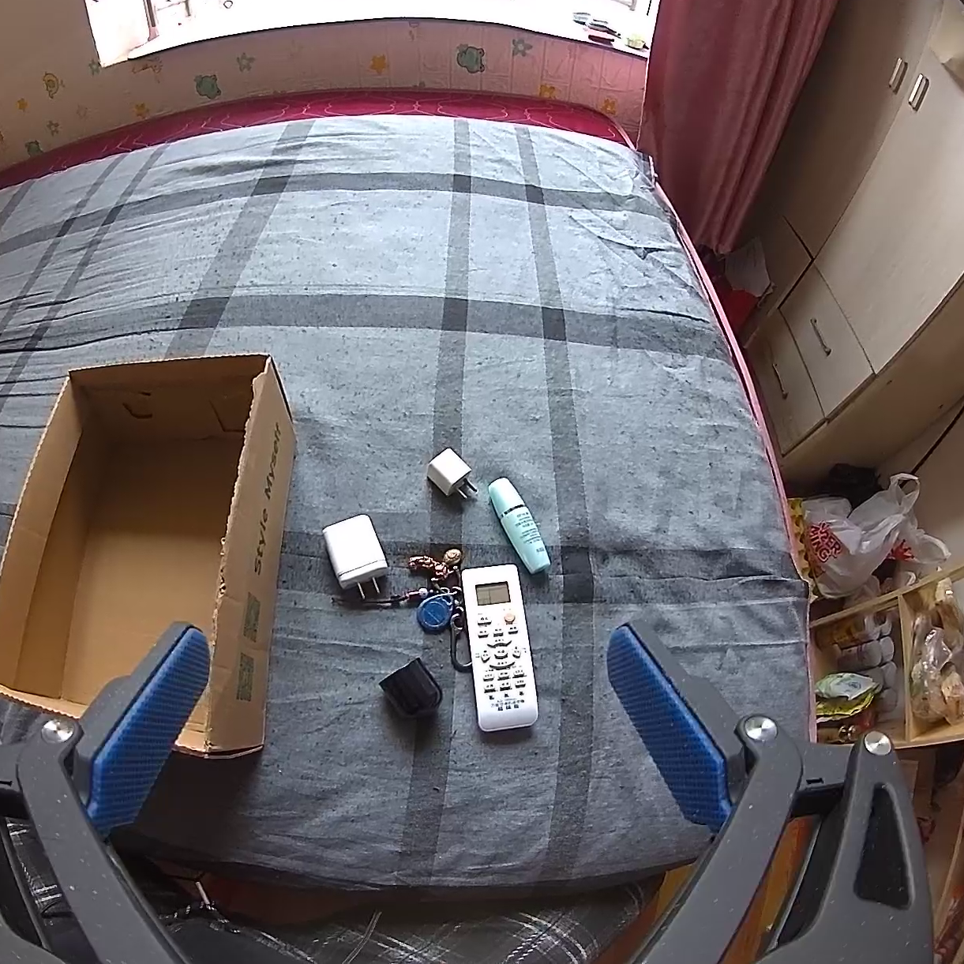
Query: Is the breadth of the small charger at (352,545) smaller than 3 centimeters?
Result: no
Query: checking depth order, the remote at (506,702) or the cardboard box nearer the camera?
Result: the remote
Query: Please tell me the depth of the small charger at (352,545) as seen from the camera. Answer in centimeters. Roughly is fine.
Result: around 40 centimeters
Query: How far apart, point to point, are the remote at (506,702) and the cardboard box at (151,509)? Answer in centimeters. Roughly is fine.
Result: around 37 centimeters
